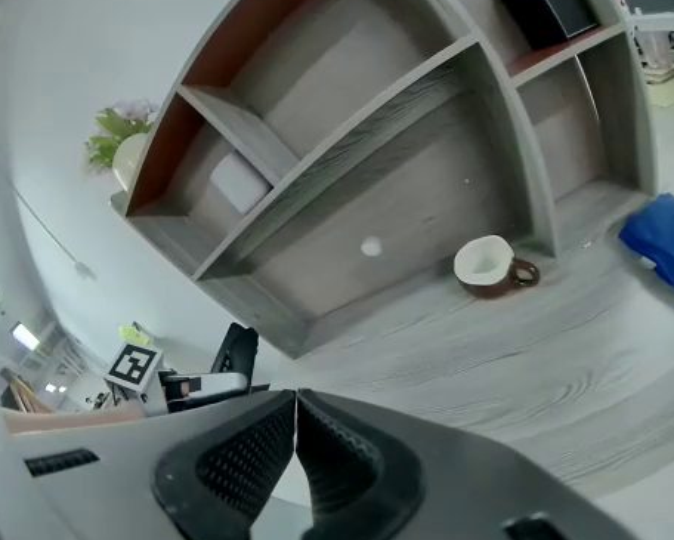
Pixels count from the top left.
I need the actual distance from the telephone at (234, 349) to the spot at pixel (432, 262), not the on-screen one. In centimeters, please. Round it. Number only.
44
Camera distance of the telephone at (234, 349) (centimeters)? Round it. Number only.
30
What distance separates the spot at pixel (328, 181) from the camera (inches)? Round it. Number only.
16
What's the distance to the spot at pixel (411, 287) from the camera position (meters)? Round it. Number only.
0.50
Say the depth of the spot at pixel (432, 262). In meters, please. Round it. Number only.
0.50
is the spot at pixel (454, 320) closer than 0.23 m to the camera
no
